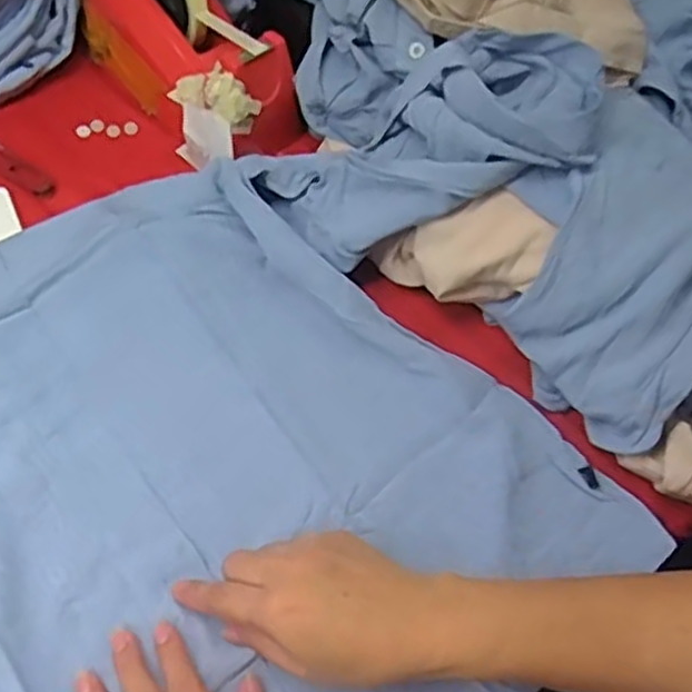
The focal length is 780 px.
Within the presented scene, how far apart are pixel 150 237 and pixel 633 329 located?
32.0 centimetres

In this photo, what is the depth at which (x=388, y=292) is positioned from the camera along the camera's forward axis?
561mm

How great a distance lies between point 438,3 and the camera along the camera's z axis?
52.4 centimetres

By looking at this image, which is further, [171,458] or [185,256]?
[185,256]

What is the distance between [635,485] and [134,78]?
1.626 feet

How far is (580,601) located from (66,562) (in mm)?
286

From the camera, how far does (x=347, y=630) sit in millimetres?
376

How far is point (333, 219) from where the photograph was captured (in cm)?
53.7

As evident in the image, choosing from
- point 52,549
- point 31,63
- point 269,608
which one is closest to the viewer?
point 269,608

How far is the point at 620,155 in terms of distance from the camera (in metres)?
0.493

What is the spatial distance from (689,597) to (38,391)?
0.391 m

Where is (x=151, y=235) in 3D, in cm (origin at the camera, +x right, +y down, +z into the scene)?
(-13.4, -7.5, 54.2)

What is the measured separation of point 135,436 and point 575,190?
31.2cm

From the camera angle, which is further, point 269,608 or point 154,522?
point 154,522

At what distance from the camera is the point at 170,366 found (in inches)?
20.30

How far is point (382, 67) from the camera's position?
56.4cm

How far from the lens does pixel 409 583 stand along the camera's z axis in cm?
39.4

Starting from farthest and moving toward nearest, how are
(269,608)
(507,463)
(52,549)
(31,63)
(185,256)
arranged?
(31,63) → (185,256) → (507,463) → (52,549) → (269,608)

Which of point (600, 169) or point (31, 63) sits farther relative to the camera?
point (31, 63)

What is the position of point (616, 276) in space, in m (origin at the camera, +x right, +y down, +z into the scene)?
(0.160, -0.040, 0.475)

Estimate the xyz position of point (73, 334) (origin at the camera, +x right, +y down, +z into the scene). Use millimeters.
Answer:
(-179, -7, 510)

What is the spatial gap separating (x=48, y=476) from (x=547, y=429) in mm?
318

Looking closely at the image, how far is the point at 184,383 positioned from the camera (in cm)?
51.2
